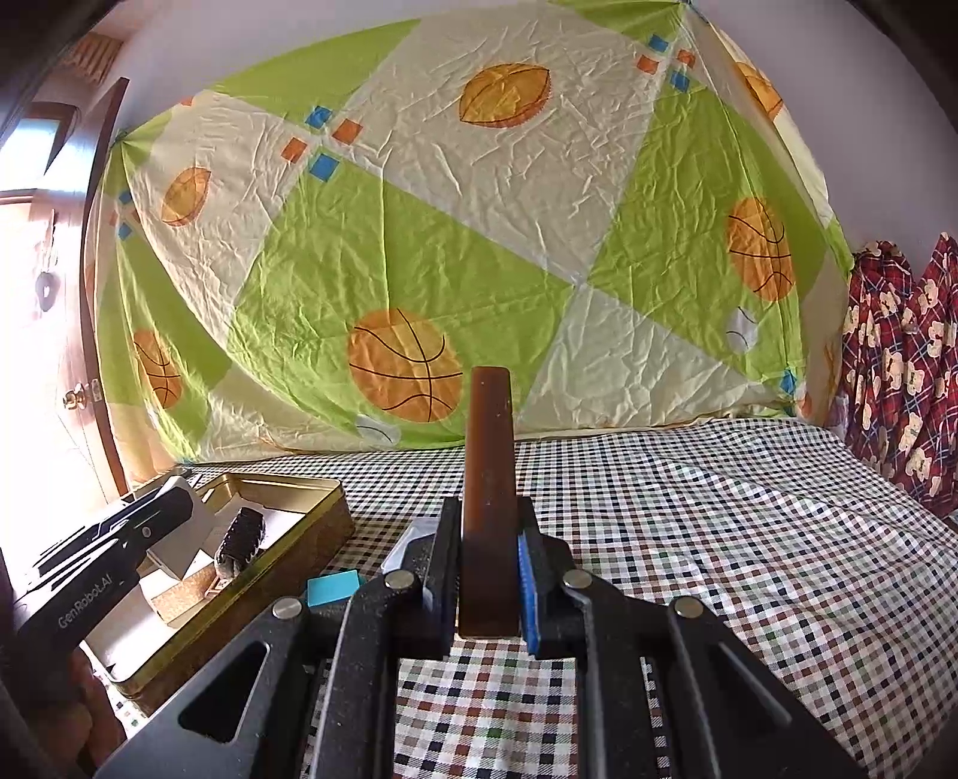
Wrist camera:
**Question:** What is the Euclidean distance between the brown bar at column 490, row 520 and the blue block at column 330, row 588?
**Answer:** around 17.4 cm

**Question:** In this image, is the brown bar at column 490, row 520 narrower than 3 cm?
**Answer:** yes

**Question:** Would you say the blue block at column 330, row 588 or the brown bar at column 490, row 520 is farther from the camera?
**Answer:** the blue block

